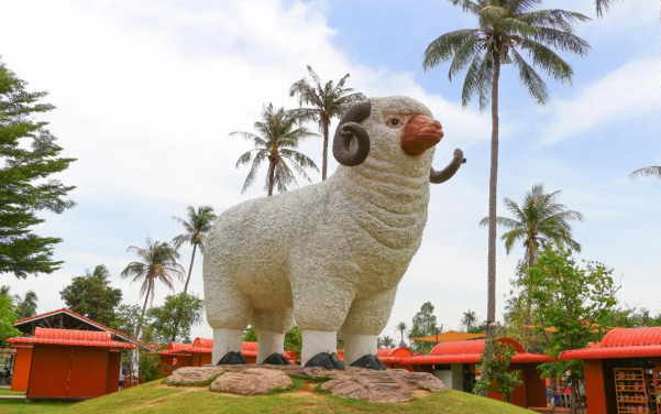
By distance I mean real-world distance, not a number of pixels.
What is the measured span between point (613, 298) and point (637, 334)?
9.78 feet

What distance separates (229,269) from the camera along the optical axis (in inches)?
361

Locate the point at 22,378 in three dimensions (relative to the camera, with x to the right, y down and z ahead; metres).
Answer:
(-15.49, 8.60, 28.03)

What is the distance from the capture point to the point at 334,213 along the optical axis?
807 cm

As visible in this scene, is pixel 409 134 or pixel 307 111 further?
pixel 307 111

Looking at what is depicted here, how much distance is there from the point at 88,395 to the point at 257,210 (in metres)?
13.7

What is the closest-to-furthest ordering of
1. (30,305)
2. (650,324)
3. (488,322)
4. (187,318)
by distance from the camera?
(488,322) < (187,318) < (650,324) < (30,305)

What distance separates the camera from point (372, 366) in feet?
27.9

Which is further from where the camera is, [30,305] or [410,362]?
[30,305]

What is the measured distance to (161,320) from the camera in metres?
26.7

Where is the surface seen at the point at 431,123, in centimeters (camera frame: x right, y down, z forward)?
(141, -116, 787)

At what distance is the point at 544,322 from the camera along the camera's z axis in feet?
60.2

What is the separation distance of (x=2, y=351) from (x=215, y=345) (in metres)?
38.5

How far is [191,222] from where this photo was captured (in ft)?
114

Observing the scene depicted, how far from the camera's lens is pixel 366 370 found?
802cm

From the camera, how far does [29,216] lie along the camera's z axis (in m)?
14.1

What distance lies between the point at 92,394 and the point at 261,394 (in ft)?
47.4

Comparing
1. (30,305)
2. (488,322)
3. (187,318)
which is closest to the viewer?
(488,322)

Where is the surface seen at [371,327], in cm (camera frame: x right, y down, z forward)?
(63, 187, 871)

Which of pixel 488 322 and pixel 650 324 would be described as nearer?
pixel 488 322

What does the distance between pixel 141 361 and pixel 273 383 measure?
1494cm

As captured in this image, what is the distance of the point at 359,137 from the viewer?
7.70 m

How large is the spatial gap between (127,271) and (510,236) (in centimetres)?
2489
